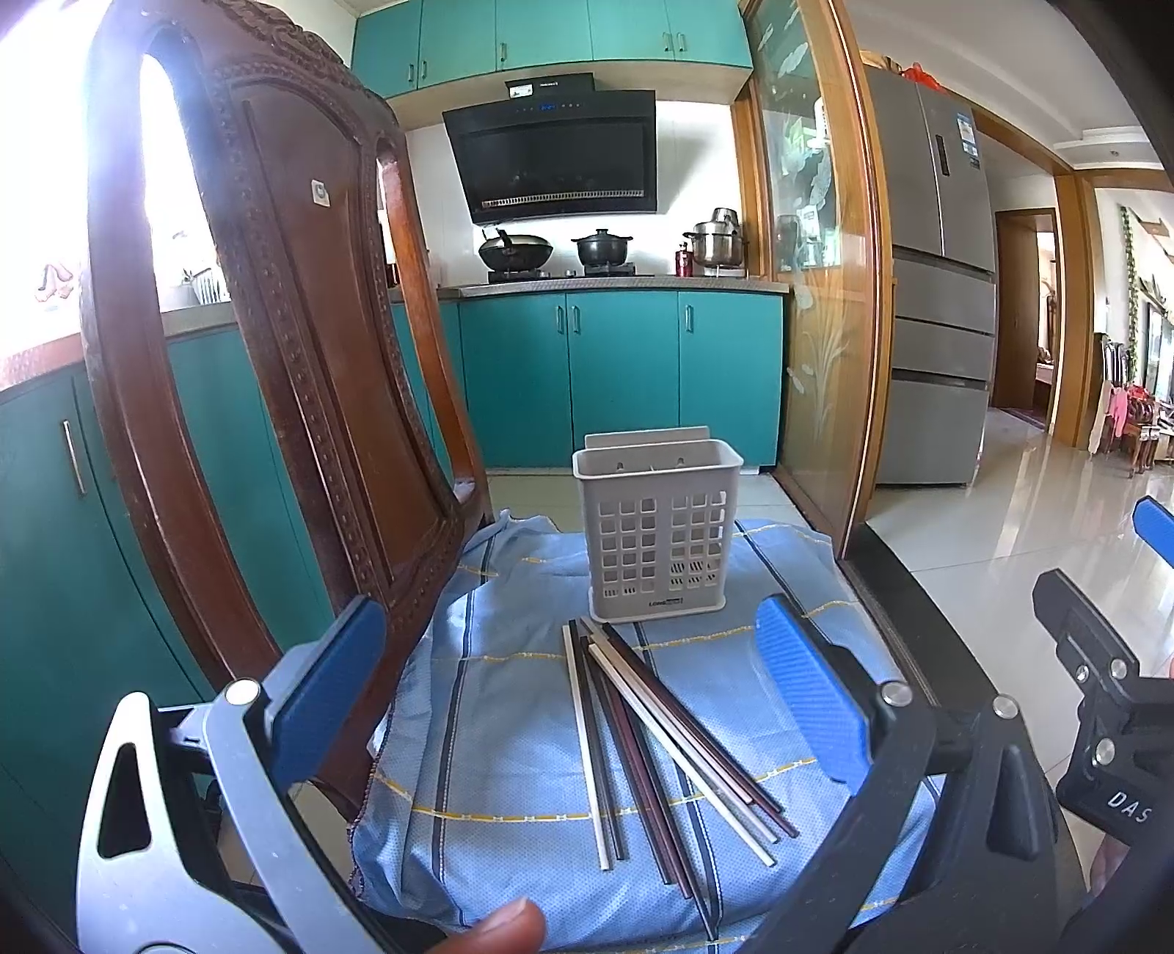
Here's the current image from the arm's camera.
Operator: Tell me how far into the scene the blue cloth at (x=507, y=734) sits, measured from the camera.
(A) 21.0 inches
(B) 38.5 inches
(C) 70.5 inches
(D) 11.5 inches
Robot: (D) 11.5 inches
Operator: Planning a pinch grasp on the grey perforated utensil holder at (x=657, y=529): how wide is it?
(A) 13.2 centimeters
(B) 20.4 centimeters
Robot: (A) 13.2 centimeters
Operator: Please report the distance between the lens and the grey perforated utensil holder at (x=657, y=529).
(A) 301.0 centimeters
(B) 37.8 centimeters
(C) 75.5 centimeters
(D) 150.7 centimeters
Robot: (B) 37.8 centimeters
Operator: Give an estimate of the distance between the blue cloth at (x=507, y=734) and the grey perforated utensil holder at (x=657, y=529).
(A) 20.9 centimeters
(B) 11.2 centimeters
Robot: (A) 20.9 centimeters
